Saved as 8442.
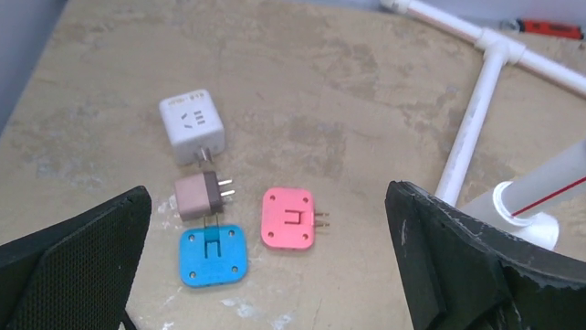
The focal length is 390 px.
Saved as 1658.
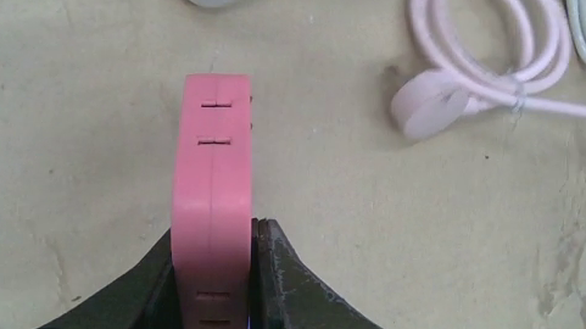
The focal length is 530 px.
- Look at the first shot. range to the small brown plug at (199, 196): 40 cm
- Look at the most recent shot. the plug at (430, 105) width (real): 4 cm
